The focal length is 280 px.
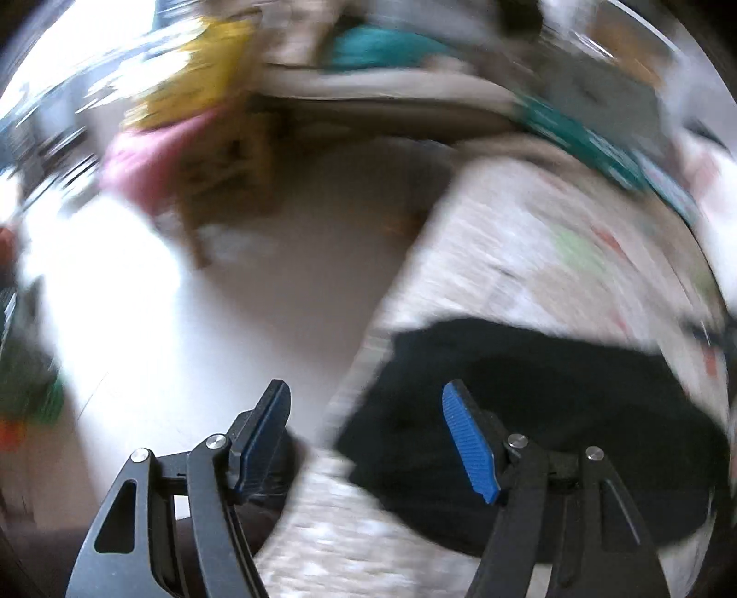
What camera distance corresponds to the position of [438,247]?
0.294 meters

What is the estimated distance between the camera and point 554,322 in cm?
20.3

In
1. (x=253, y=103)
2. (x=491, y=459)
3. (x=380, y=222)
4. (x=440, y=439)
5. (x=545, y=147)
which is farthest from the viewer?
(x=380, y=222)

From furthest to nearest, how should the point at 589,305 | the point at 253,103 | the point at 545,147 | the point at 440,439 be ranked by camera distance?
the point at 253,103 → the point at 545,147 → the point at 589,305 → the point at 440,439

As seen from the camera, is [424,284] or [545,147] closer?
[424,284]

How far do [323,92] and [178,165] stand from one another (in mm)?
314

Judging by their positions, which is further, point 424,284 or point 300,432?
point 300,432

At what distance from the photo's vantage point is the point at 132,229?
2.229 ft

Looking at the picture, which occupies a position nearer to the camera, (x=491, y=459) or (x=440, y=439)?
(x=491, y=459)

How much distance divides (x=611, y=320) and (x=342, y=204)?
758 millimetres

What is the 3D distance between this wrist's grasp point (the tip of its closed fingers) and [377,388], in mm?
38

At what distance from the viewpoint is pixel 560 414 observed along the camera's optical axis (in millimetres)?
148

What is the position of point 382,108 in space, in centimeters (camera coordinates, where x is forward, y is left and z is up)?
(41.5, -2.8, 36.1)

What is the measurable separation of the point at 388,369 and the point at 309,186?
83.9 centimetres

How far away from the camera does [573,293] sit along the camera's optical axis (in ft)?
0.733

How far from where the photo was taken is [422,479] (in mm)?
135

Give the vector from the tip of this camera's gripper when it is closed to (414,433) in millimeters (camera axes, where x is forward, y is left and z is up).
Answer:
(20, -28, -36)

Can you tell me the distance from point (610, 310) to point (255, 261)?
2.289 feet

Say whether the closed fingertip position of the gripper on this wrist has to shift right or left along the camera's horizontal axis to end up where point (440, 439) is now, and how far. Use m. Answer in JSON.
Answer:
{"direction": "right", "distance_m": 0.042}

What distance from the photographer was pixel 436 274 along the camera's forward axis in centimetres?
26.4

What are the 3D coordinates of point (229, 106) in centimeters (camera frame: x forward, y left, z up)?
(42.8, 28.9, 42.6)

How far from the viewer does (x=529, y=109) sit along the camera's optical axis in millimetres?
378

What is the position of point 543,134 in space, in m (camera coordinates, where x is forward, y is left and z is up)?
(0.387, -0.338, 0.336)

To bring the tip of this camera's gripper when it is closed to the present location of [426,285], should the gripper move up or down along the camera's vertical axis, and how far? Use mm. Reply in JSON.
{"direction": "up", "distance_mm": 58}

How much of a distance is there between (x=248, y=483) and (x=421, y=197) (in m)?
0.744

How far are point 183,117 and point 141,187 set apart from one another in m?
0.171

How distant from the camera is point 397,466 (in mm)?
140
